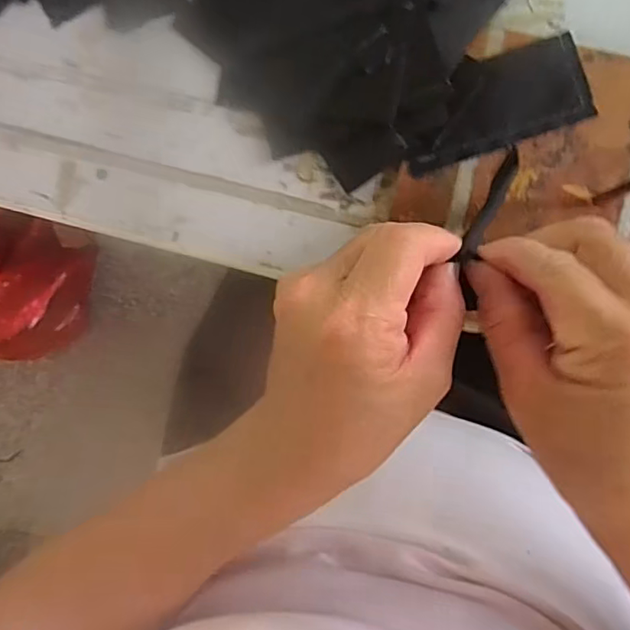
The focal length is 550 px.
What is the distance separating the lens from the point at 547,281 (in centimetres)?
18.5

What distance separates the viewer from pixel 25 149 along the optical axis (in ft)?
1.173

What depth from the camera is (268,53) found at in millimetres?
328

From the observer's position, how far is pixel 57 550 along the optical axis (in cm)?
26.0

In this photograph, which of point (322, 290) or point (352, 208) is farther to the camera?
point (352, 208)

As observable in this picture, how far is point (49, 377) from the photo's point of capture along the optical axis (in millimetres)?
1197

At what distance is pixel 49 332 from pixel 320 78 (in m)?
0.945

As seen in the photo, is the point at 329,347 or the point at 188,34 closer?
the point at 329,347

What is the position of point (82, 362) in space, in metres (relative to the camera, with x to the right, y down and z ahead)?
(-0.484, 0.092, 1.203)

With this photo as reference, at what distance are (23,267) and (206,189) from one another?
27.77 inches

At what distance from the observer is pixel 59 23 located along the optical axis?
0.355 m

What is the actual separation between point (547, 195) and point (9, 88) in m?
0.350

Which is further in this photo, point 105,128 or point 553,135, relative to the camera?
point 105,128

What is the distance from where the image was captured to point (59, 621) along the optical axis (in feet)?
0.816

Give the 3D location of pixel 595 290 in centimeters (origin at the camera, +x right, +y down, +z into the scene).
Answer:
(9.3, -0.9, 17.8)

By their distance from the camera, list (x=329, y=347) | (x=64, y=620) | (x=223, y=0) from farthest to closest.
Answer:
(x=223, y=0) > (x=64, y=620) > (x=329, y=347)

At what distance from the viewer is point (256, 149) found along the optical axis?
1.121ft

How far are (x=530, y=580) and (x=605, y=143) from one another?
241mm

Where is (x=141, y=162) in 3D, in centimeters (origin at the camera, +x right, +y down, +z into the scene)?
(-11.2, -10.0, 35.6)

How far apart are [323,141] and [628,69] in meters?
0.187

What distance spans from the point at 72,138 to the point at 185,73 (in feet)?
0.278

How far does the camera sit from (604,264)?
0.608ft

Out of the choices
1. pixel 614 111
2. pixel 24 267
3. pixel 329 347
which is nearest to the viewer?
pixel 329 347
